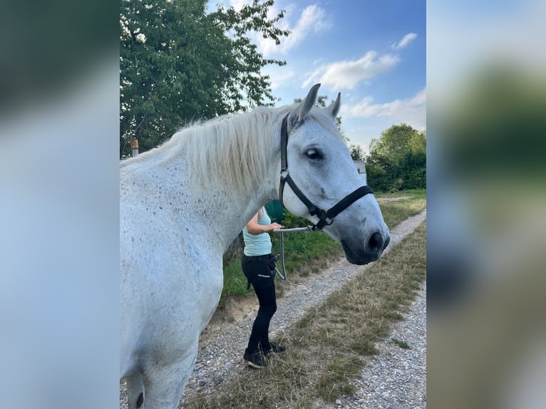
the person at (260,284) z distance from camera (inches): 96.0
